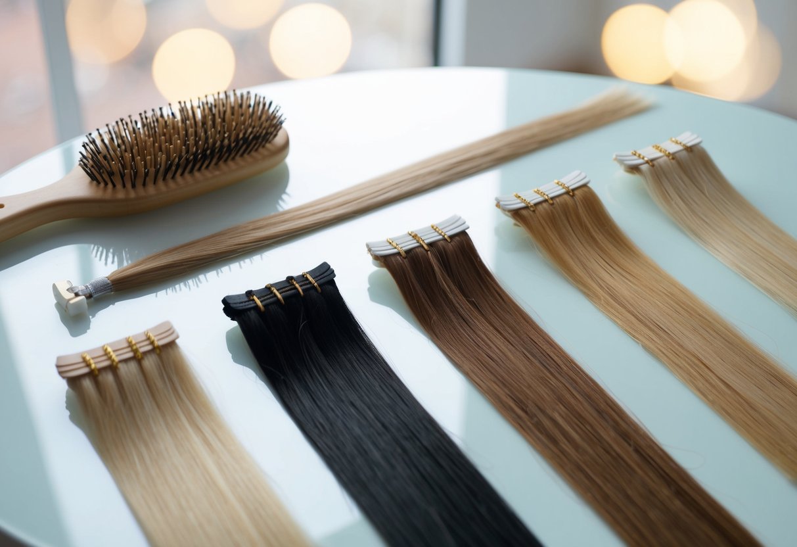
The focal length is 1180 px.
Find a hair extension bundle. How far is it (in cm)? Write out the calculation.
Position in the image: (355, 198)
Edges: (60, 302), (646, 102)
Apparent size = √((646 - 60)² + (302 - 102)²) = 619 px
Physical size ≈ 35.5 cm
Depth = focal length × physical size / apparent size = 1180 × 35.5 / 619 = 67.7 cm
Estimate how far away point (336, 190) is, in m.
0.69
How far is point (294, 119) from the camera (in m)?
0.76
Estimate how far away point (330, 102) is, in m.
0.78
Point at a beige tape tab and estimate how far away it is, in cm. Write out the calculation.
Position in the image: (115, 350)
Edges: (58, 371), (176, 331)
Apparent size = √((176 - 58)² + (371 - 331)²) = 125 px
Physical size ≈ 5.9 cm
Depth = focal length × physical size / apparent size = 1180 × 5.9 / 125 = 55.7 cm
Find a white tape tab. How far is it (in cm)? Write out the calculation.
Position in the image: (422, 233)
Edges: (368, 251), (466, 222)
Apparent size = √((466 - 368)² + (251 - 222)²) = 102 px
Physical size ≈ 5.4 cm
Depth = focal length × physical size / apparent size = 1180 × 5.4 / 102 = 62.5 cm
